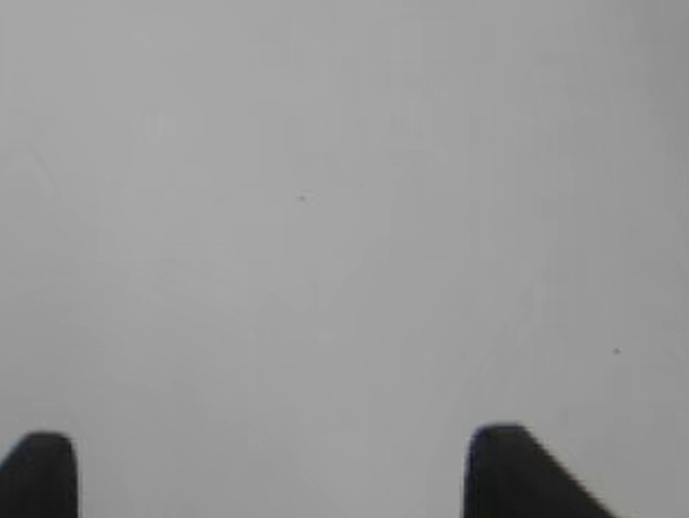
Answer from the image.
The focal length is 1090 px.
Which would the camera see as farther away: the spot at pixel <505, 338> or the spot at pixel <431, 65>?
the spot at pixel <431, 65>
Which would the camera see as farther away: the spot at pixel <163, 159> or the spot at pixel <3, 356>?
the spot at pixel <163, 159>
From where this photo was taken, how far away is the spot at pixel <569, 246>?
around 34.1 cm
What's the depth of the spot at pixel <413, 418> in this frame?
around 30.2 cm
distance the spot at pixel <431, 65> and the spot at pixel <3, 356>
around 18.2 cm
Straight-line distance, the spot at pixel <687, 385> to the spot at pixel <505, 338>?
around 4.9 cm
